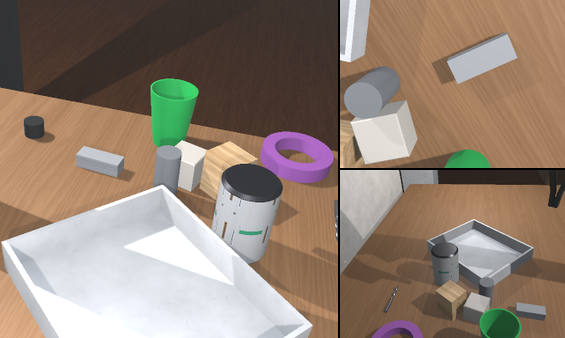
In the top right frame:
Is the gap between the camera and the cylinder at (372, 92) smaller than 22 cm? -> no
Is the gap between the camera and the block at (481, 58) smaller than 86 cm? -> yes
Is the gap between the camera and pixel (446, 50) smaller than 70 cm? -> yes
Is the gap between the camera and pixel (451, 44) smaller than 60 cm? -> yes
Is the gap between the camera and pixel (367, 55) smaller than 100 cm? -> yes
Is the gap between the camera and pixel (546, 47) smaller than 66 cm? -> yes
